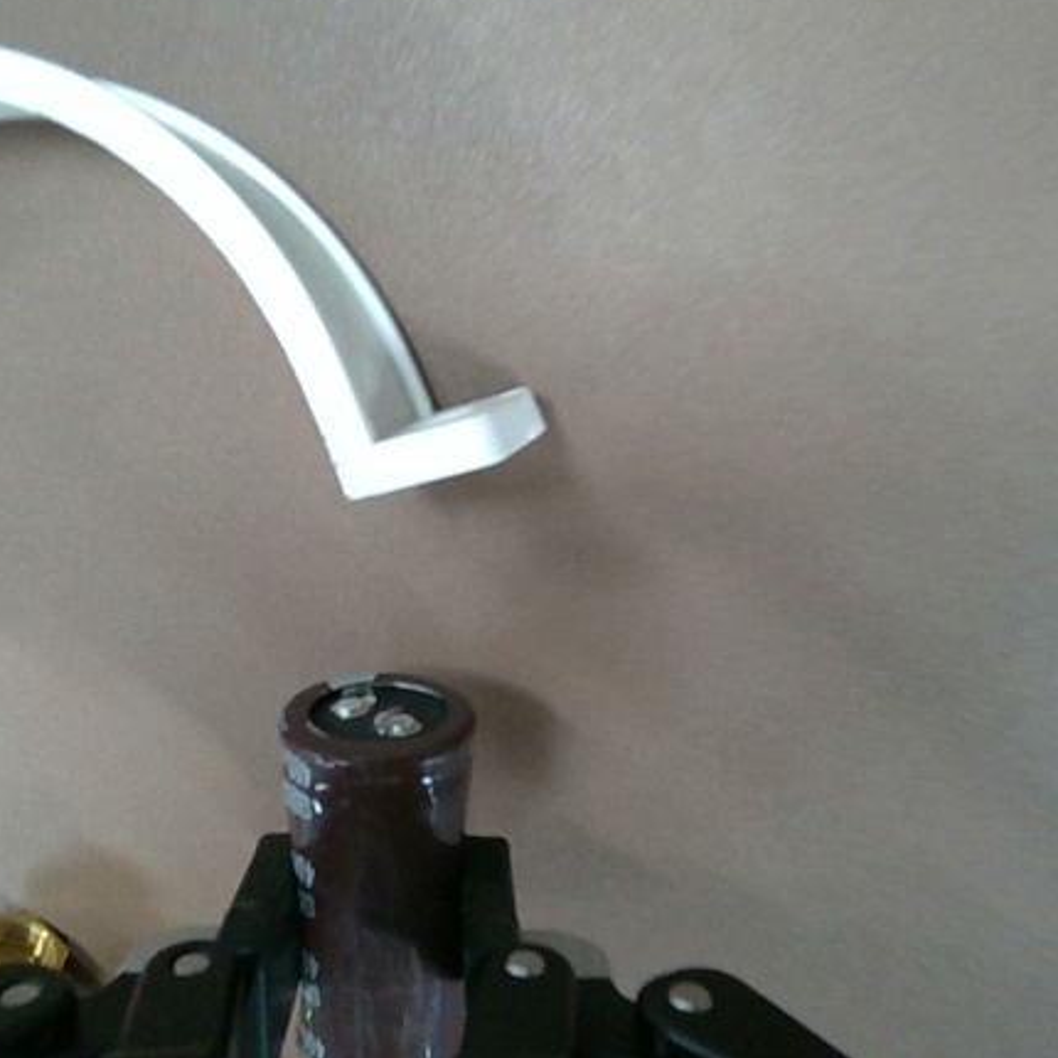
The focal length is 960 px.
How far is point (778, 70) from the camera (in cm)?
13.4
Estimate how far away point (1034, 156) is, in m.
0.128
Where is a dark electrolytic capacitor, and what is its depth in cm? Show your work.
Pixel: (375, 744)
Endpoints: (298, 885), (458, 885)
Apparent span = 458 - 298 = 160 px
True span ≈ 2.4 cm
Distance from the camera = focal length · true span / apparent span = 960 · 2.4 / 160 = 14.4 cm
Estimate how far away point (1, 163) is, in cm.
17.0
